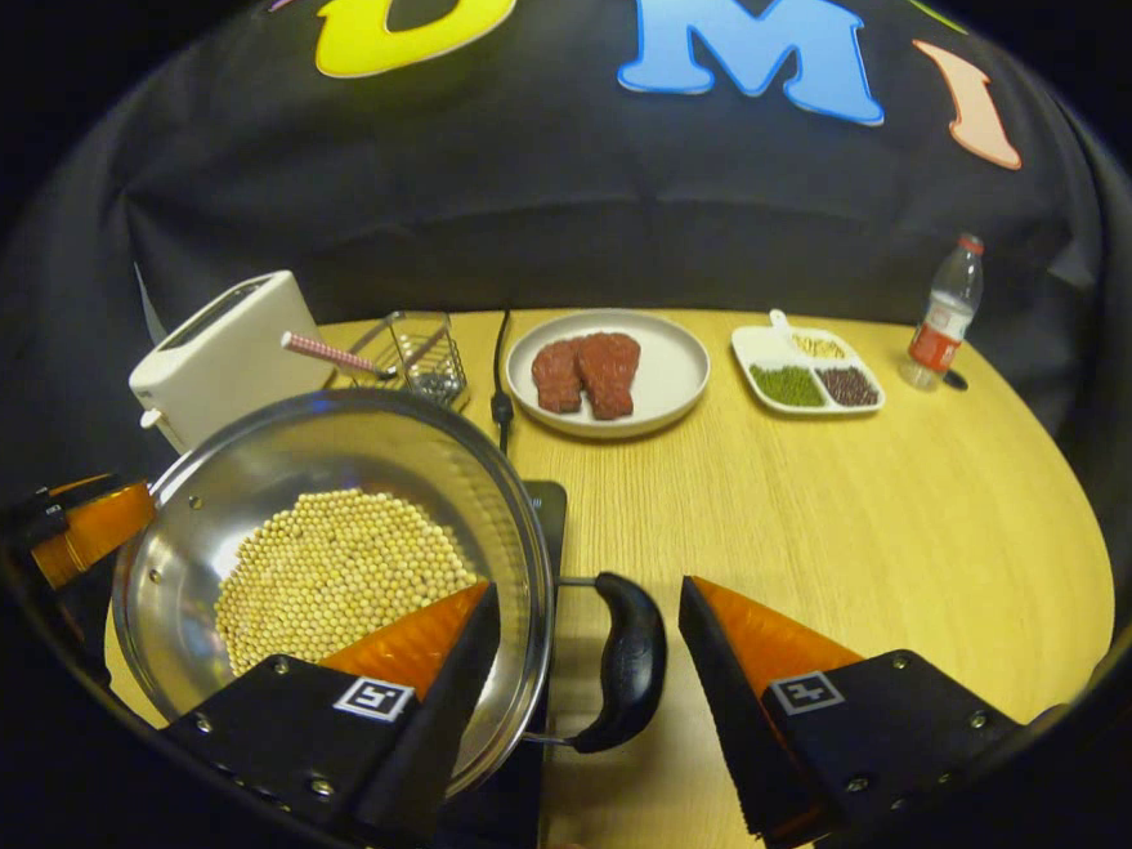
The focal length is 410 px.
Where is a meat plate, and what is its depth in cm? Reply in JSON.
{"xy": [675, 363], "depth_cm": 43.7}
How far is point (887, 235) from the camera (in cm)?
40.8
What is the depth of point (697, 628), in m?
0.118
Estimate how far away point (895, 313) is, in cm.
49.9
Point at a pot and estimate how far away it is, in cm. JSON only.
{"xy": [349, 438], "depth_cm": 23.8}
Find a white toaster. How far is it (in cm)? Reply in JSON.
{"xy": [235, 357], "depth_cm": 27.2}
